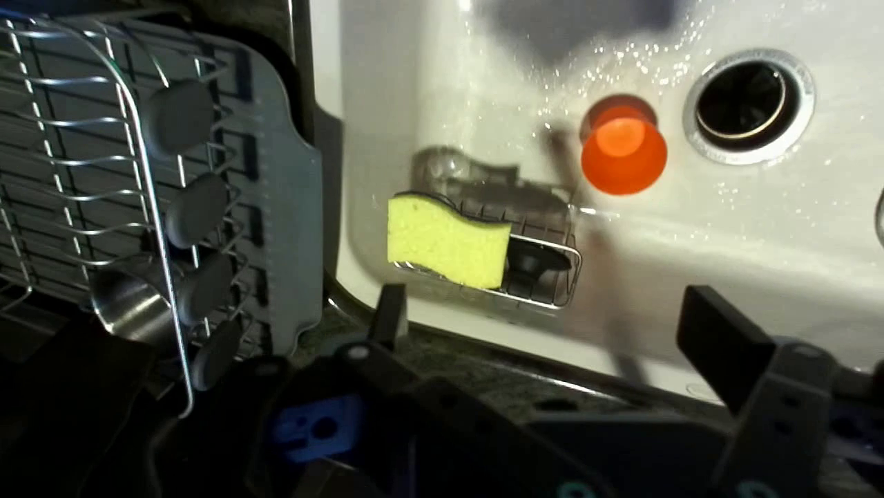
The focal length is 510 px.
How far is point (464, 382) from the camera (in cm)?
47.8
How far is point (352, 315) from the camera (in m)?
0.487
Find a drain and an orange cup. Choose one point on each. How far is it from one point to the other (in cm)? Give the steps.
Drain: pixel (750, 99), depth ≈ 50.3 cm
Orange cup: pixel (624, 147), depth ≈ 50.7 cm
Gap in the image plane ≈ 13.2 cm
Depth gap = 50.7 - 50.3 = 0.4 cm
Distance = √(gap in the image plane² + depth gap²) = √(13.2² + 0.4²) = 13.2 cm
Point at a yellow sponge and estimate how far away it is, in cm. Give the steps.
Pixel: (456, 244)
Edges: (388, 222), (505, 259)
Apparent size = √((505 - 388)² + (259 - 222)²) = 123 px
Physical size ≈ 11.4 cm
Depth = focal length · physical size / apparent size = 510 · 11.4 / 123 = 47.3 cm
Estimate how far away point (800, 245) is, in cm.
54.2
